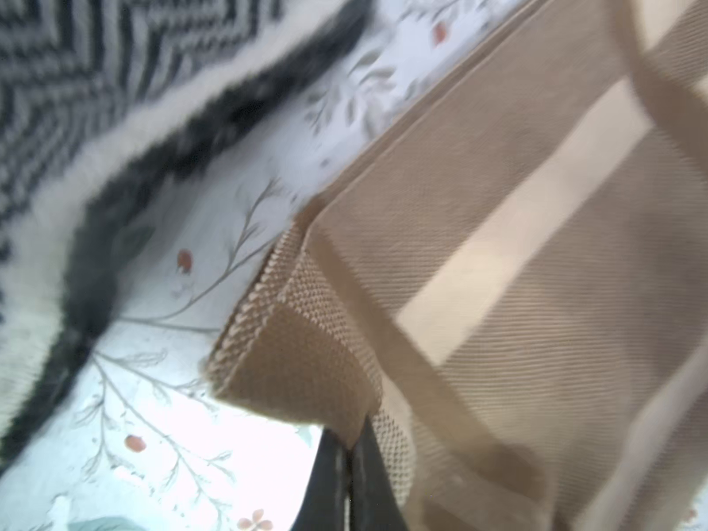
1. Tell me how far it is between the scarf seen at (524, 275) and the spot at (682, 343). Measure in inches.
3.9
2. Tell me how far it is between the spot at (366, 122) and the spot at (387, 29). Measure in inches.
1.6
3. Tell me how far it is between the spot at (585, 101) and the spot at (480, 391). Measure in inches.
5.4
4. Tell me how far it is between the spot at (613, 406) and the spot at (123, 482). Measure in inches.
8.7
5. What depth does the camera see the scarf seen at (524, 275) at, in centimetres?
13.9
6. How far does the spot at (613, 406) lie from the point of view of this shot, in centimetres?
14.8
